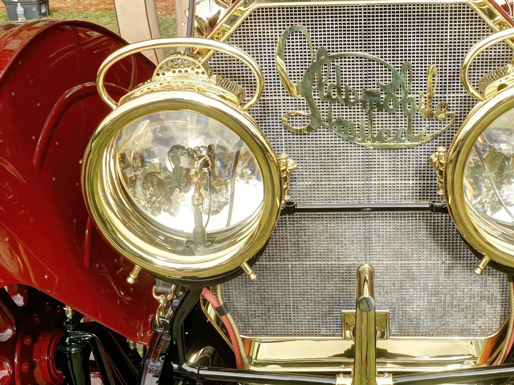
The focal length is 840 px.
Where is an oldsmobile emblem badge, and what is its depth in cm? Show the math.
Location: (362, 103)
Opposite edges: (277, 72), (451, 125)
Apparent size = sqrt((451 - 277)^2 + (125 - 72)^2) = 182 px
Actual size ≈ 33.0 cm
Distance from the camera = focal length * actual size / apparent size = 840 * 33.0 / 182 = 152.3 cm
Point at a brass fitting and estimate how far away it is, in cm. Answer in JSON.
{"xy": [363, 351], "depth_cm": 144.1}
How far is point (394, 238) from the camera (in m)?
1.655
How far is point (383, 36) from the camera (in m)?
1.492
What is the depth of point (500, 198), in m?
1.459
